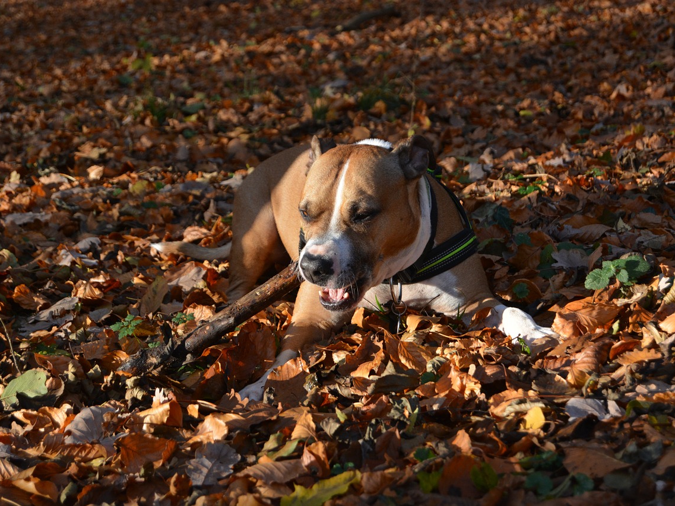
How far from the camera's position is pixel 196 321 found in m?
4.23

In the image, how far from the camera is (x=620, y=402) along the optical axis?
2.50 meters

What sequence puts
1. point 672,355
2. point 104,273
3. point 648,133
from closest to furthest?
point 672,355, point 104,273, point 648,133

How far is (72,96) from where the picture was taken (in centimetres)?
1029

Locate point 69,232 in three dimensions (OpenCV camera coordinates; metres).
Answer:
(-2.54, -0.20, 6.08)

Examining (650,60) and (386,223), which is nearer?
(386,223)

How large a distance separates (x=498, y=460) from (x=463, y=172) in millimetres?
4295

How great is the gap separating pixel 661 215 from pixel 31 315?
4.54 m

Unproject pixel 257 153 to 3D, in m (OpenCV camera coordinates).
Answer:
(-0.96, -1.19, 7.63)

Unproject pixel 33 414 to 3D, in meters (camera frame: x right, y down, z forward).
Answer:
(-1.54, 0.82, 3.25)

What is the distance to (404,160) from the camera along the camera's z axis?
379 cm

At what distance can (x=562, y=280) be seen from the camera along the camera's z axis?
12.7 ft

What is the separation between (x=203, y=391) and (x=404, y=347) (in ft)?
3.56

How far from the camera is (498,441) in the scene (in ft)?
7.87

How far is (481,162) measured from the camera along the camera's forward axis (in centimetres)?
650

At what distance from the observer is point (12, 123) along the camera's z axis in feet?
29.6

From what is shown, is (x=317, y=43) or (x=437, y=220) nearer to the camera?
(x=437, y=220)

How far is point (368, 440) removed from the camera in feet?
8.22

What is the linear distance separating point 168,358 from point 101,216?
329 centimetres

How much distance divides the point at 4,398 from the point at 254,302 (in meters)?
1.42

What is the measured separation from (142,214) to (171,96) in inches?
142

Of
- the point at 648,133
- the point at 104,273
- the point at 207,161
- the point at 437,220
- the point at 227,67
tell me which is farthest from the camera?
the point at 227,67

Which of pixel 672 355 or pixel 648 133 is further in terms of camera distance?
pixel 648 133
